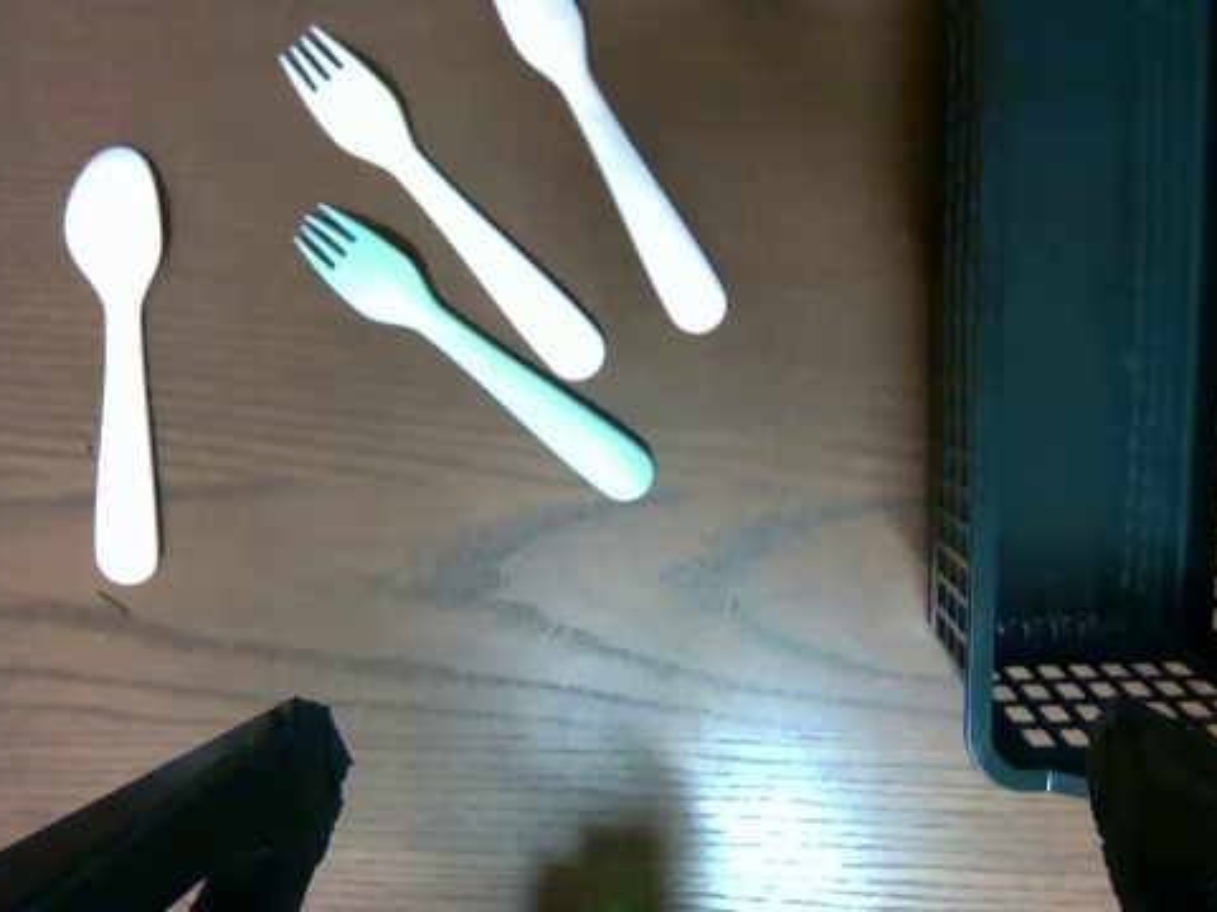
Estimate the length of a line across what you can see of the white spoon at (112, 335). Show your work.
Actual size: about 16.0 cm
Endpoints: (112, 148), (112, 581)
Size in pixels = 581 - 148 = 433 px
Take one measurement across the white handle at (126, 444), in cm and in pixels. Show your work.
Actual size: about 10.4 cm
Endpoints: (126, 307), (126, 583)
Size in pixels = 583 - 307 = 276 px
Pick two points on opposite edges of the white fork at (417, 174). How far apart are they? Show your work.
Actual size: about 15.9 cm
Endpoints: (295, 45), (598, 365)
Size in pixels = sqrt((598 - 295)^2 + (365 - 45)^2) = 441 px
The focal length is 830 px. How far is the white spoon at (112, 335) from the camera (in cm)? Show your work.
Depth = focal length * actual size / size in pixels = 830 * 16.0 / 433 = 30.7 cm
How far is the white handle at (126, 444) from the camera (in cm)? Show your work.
Depth = focal length * actual size / size in pixels = 830 * 10.4 / 276 = 31.3 cm
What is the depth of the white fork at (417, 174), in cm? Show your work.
Depth = focal length * actual size / size in pixels = 830 * 15.9 / 441 = 29.9 cm
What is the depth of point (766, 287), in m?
0.309
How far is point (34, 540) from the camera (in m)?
0.309
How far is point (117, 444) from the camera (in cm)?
30.5
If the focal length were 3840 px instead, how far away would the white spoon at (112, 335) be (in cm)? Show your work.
Depth = focal length * actual size / size in pixels = 3840 * 16.0 / 433 = 141.9 cm
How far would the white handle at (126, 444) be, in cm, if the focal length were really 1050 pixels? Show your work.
Depth = focal length * actual size / size in pixels = 1050 * 10.4 / 276 = 39.6 cm
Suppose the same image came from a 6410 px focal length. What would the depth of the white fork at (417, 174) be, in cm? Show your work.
Depth = focal length * actual size / size in pixels = 6410 * 15.9 / 441 = 231.1 cm
